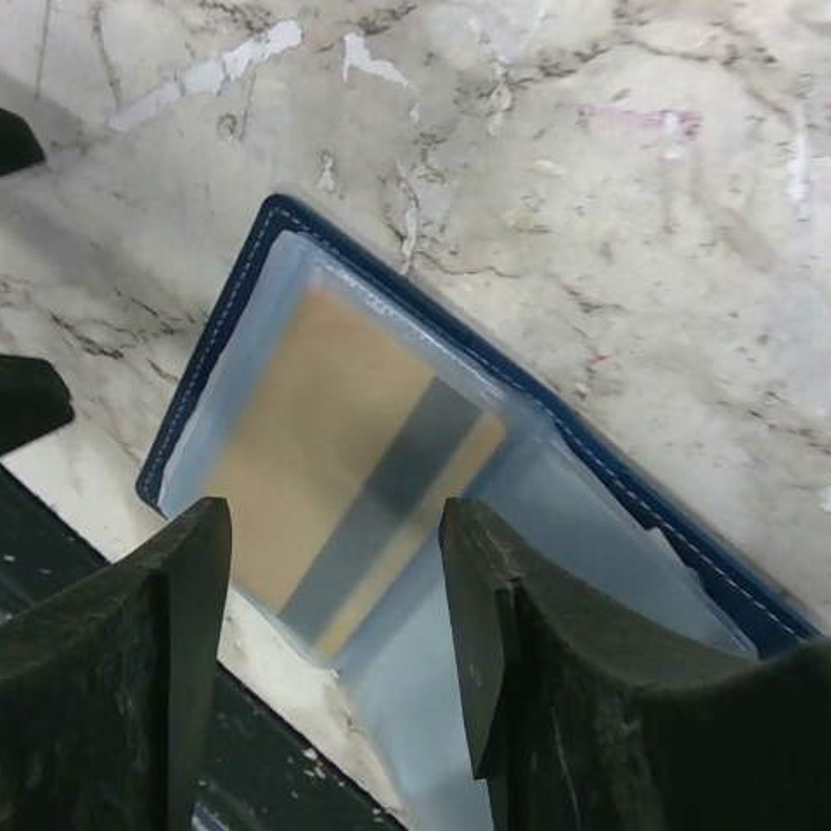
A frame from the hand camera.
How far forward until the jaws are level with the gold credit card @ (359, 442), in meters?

0.027 meters.

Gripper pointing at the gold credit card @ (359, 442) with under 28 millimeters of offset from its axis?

Yes.

